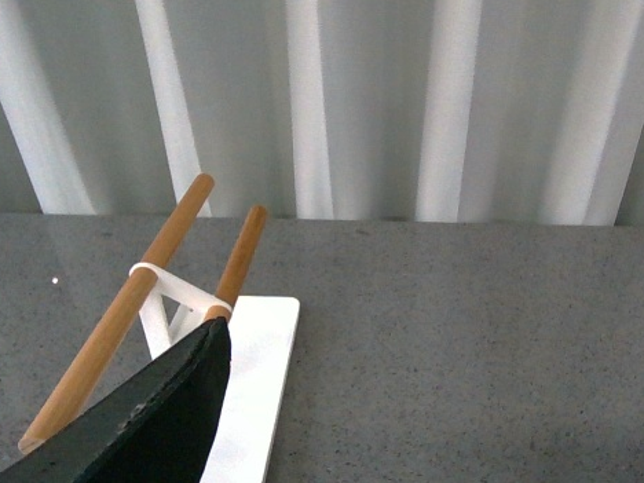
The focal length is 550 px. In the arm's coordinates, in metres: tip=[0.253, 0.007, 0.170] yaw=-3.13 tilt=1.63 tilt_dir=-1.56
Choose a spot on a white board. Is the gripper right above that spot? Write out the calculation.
White board: at (253, 405)
Spot straight below the gripper: below the image
Offset right in the image ≈ -0.107 m
Offset up in the image ≈ 0.228 m
Image right, in the arm's axes = (cos(yaw), sin(yaw)) = (cos(-3.13), sin(-3.13)) = (-1.000, -0.012)
Image up, in the arm's axes = (-sin(yaw), cos(yaw)) = (0.012, -1.000)
Move = offset right · image right + offset up · image up = -0.107 · (-1.000, -0.012) + 0.228 · (0.012, -1.000) = (0.110, -0.227) m
Target = tip + move = (0.253, 0.007) + (0.110, -0.227) = (0.363, -0.220) m
Length of the move = √(0.110² + (-0.227)²) = 0.252 m
Lined up (within 0.02 m)? 0.252 ≥ 0.02, so no
